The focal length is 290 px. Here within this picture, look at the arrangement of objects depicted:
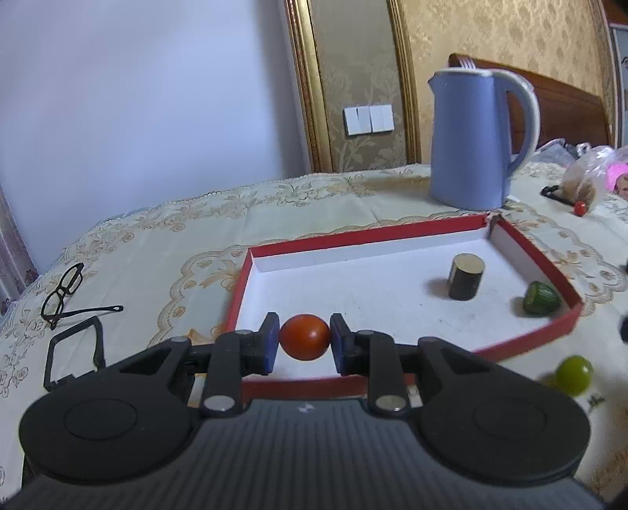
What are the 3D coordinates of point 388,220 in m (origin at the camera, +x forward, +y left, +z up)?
(0.426, -0.122, 0.043)

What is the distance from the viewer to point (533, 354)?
7.06 inches

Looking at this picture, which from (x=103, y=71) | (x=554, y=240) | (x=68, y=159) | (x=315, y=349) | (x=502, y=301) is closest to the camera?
(x=315, y=349)

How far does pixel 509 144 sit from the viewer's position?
371 millimetres

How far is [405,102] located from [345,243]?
0.79 metres

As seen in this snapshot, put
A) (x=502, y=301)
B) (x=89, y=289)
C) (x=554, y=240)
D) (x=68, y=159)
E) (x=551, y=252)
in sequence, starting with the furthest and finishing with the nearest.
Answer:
(x=68, y=159) → (x=89, y=289) → (x=554, y=240) → (x=551, y=252) → (x=502, y=301)

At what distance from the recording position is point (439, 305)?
0.26 meters

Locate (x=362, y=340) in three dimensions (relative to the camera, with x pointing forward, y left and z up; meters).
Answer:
(0.103, -0.020, -0.034)

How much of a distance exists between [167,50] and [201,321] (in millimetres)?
889

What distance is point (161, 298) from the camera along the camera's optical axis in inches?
13.06

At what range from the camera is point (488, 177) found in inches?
15.52

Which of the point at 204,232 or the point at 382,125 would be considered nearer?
the point at 204,232

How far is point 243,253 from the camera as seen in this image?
1.311 feet

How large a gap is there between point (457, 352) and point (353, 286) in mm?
219

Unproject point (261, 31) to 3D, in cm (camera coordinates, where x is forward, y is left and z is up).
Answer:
(75.1, 14.5, 70.6)

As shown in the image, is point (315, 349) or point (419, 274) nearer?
point (315, 349)

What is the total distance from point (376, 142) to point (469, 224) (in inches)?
26.63

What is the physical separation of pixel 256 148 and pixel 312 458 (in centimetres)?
97.3

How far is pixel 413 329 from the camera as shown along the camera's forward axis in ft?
0.78

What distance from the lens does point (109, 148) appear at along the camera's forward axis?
0.78 meters

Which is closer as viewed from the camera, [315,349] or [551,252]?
[315,349]

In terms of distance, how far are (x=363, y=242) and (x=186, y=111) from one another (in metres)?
0.79

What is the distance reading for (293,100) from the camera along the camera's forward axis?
0.88 meters
